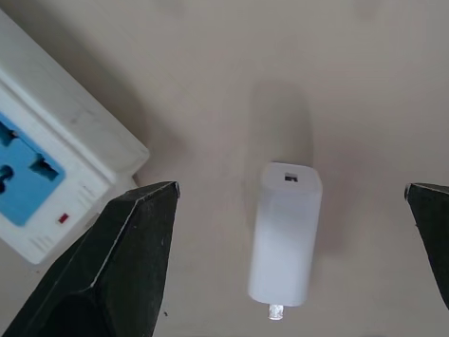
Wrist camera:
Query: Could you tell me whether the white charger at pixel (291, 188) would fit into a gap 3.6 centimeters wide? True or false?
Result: True.
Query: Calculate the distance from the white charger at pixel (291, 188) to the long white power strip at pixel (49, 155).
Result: Estimated: 9.1 centimeters.
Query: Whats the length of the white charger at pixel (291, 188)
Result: 6.3 centimeters.
